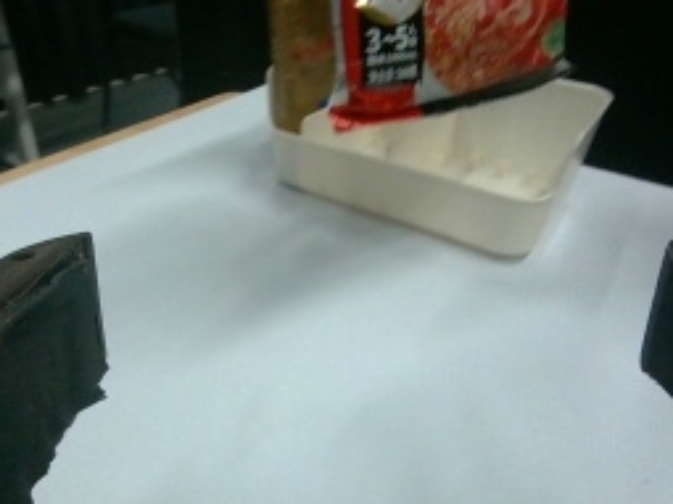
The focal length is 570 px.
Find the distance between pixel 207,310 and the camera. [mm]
About 339 mm

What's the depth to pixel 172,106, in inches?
About 94.5 in

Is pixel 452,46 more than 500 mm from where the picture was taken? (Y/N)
N

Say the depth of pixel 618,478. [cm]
About 26.1 cm

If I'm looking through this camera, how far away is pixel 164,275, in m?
About 0.364 m

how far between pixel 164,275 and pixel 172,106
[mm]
About 2210 mm

